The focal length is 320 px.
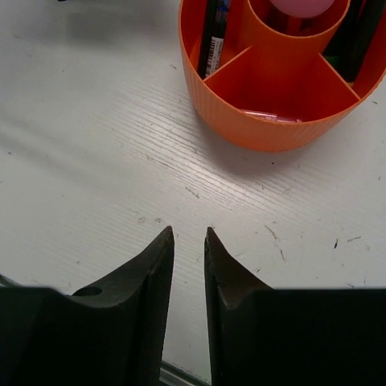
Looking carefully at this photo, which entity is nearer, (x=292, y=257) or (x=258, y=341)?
(x=258, y=341)

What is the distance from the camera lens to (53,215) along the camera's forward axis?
11.56 inches

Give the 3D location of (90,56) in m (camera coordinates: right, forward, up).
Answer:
(-0.101, 0.315, 0.135)

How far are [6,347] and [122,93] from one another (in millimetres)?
303

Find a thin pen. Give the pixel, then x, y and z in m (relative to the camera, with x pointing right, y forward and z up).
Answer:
(212, 36), at (0.015, 0.237, 0.118)

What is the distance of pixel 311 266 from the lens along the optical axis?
27.7cm

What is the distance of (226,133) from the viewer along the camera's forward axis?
0.828 ft

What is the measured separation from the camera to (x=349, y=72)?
227mm

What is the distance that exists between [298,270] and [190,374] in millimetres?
132

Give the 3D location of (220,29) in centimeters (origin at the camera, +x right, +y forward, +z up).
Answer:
(2.1, 23.4, 12.2)

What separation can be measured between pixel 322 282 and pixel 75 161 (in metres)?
0.253

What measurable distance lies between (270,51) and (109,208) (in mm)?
189

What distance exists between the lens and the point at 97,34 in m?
0.318

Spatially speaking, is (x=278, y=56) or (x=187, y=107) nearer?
(x=278, y=56)

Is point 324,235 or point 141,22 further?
point 141,22

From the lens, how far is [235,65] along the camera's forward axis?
0.699ft

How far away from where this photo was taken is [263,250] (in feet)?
0.923

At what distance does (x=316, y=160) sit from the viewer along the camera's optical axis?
0.955 ft
